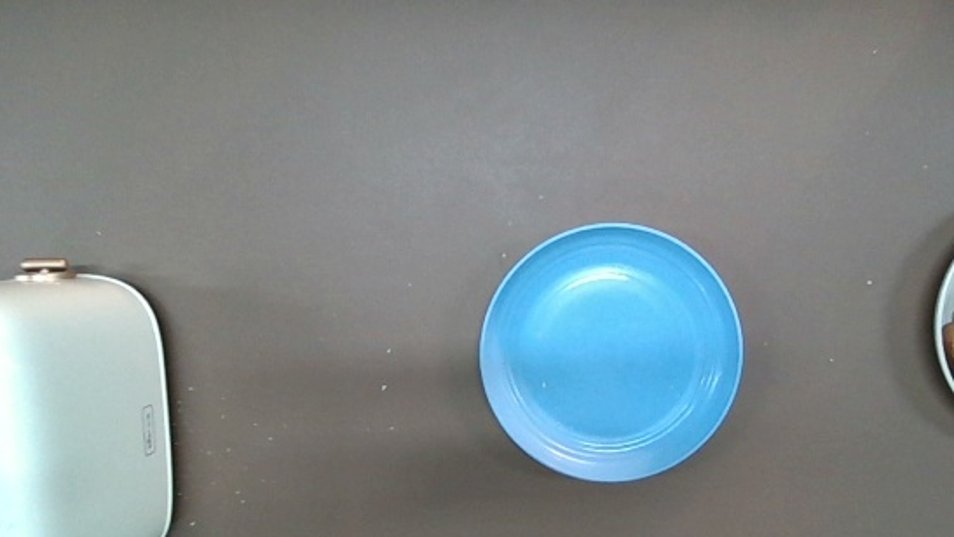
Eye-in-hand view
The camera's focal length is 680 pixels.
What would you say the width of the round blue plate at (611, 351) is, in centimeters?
20.1 centimeters
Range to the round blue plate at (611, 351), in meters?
0.528 meters
